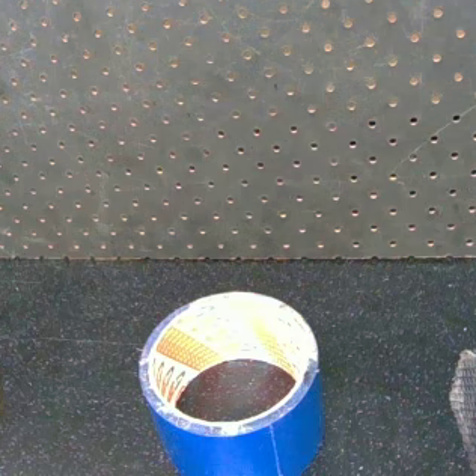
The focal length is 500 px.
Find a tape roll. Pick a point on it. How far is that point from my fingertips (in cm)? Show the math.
Where the fingertips would meet: pixel (227, 361), depth: about 9.9 cm
Tape roll: pixel (231, 347), depth: about 29.7 cm
Forward = object depth - fingertip depth = 29.7 - 9.9 = 19.8 cm
Right of the fingertips: about 0.3 cm
Down from the fingertips: about 5.2 cm
Distance = sqrt(forward^2 + right^2 + down^2) = sqrt(19.8^2 + 0.3^2 + 5.2^2) = 20.5 cm
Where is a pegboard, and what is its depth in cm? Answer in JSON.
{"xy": [384, 97], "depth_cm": 31.1}
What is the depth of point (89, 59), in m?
0.348
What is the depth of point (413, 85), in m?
0.304
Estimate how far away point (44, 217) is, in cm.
42.1
